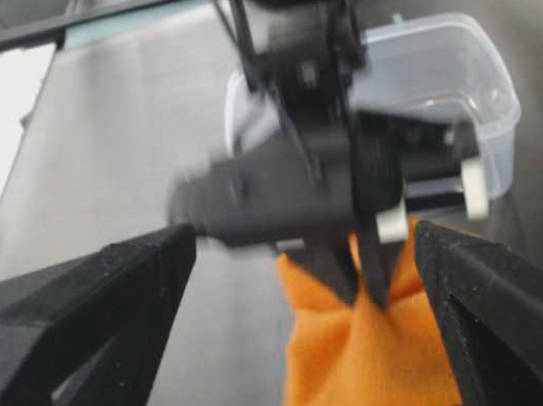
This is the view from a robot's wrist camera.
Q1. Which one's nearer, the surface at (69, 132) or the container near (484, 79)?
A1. container near (484, 79)

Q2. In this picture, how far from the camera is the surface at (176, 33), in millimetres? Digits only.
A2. 713

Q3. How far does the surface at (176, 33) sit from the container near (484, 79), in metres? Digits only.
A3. 0.355

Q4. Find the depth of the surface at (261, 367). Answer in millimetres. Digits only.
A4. 418

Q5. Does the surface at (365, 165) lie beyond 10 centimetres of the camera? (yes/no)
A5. yes

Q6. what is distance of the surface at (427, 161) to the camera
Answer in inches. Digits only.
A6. 11.4

